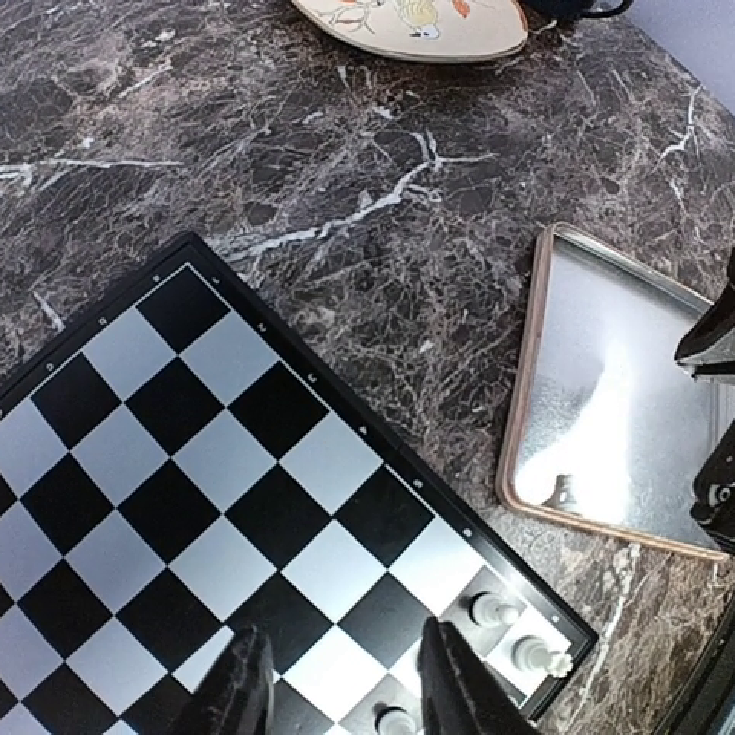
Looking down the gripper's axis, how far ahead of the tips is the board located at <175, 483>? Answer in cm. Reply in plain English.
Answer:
Depth-wise, along the approach, the board located at <175, 483> lies in front of the fingers by 11 centimeters.
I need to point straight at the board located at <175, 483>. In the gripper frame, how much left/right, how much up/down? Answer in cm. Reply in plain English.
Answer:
The in-plane displacement from the gripper axis to the board located at <175, 483> amounts to 7 centimeters to the left and 4 centimeters down.
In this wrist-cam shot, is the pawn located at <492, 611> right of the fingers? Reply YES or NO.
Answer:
YES
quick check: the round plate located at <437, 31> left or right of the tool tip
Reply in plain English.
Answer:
The lateral correction needed for the round plate located at <437, 31> is to the right.
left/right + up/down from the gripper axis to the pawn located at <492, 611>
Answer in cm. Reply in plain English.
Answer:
The alignment correction needed for the pawn located at <492, 611> in the gripper frame is 6 centimeters to the right and 9 centimeters down.
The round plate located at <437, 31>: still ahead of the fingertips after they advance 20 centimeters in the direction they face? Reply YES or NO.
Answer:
YES
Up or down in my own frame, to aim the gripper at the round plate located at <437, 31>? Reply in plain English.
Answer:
For pointing at the round plate located at <437, 31>, the required vertical shift in the end effector's frame is up.
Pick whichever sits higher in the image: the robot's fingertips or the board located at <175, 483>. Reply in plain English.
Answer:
In the image, the board located at <175, 483> appears higher than the robot's fingertips.
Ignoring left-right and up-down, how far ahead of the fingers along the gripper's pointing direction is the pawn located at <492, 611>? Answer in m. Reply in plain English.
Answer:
The fingertips would come level with the pawn located at <492, 611> after a forward move of 0.08 meters.
